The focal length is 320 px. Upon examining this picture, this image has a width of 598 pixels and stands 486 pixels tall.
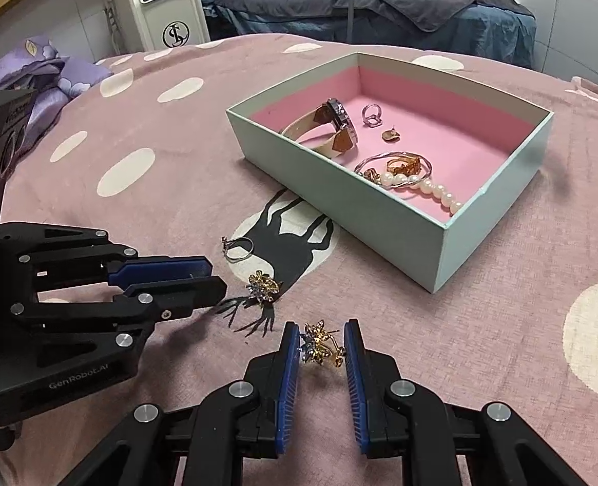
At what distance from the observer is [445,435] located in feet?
0.184

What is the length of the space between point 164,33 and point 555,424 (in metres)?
1.631

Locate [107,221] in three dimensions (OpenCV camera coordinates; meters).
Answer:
(-0.165, -0.018, 0.234)

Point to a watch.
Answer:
(329, 123)

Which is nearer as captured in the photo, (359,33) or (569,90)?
(569,90)

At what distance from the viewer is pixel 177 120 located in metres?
0.328

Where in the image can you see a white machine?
(154,0)

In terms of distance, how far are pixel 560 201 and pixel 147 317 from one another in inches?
9.93

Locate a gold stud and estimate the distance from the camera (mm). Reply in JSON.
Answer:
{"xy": [390, 135], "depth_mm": 239}

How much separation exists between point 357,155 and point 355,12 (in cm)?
75.7

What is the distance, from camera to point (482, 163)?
0.198m

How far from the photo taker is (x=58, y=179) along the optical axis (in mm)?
305

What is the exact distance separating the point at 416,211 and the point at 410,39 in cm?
79.8

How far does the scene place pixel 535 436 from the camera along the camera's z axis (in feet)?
0.156

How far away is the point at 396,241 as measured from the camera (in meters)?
0.145

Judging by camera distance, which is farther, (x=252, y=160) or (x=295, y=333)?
(x=252, y=160)

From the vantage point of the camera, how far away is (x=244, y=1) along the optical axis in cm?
125.1

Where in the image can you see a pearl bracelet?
(426, 188)

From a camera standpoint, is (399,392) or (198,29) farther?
(198,29)

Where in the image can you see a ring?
(372, 112)

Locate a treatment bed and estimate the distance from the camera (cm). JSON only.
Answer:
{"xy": [375, 6], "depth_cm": 64.6}

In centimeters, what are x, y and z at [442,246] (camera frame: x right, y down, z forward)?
(5.7, 0.1, 11.8)

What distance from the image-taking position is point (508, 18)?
0.581 meters
